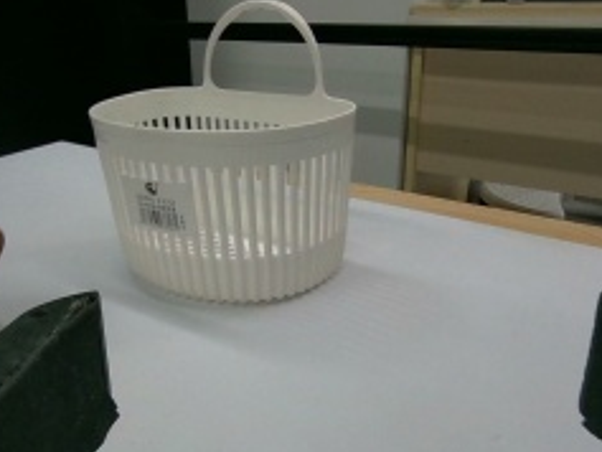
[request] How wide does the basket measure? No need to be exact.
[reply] I'd estimate 16 cm.
